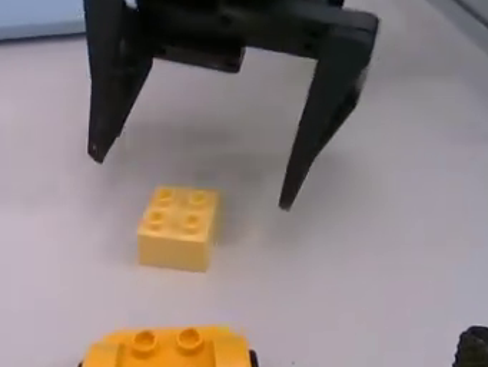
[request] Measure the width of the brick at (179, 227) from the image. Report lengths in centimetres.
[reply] A grasp on the brick at (179, 227) requires a jaw opening of about 3.4 cm.
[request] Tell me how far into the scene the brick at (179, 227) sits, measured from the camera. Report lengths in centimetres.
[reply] The brick at (179, 227) appears at a camera distance of 25.0 cm.
